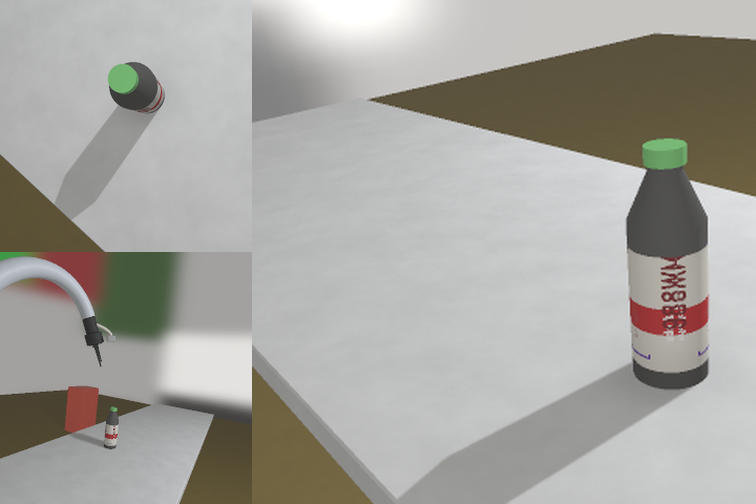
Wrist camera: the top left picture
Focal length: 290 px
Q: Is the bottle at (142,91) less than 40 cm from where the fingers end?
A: yes
